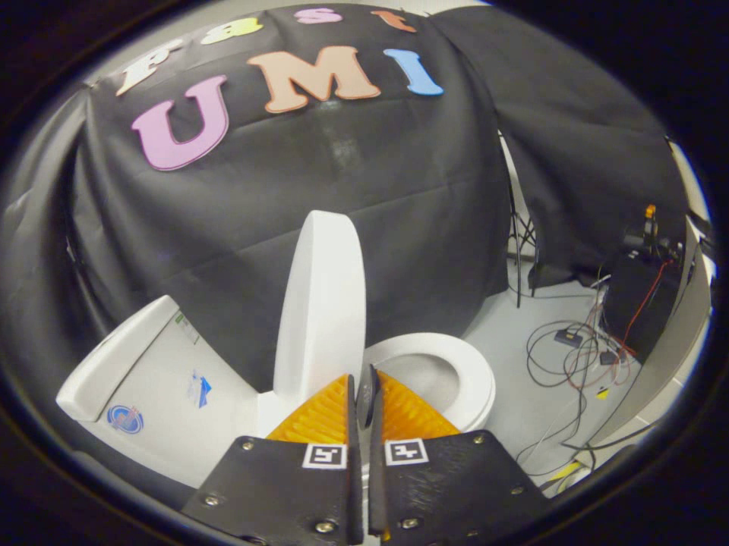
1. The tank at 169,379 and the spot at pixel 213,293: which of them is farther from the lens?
The spot at pixel 213,293.
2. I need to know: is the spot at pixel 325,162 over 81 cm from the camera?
No.
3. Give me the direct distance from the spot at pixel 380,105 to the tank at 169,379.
92.1 cm.
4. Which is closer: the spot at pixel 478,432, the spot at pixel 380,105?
The spot at pixel 478,432.
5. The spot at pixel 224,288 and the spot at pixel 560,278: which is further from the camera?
The spot at pixel 560,278.
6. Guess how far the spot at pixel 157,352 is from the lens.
24.0 cm.
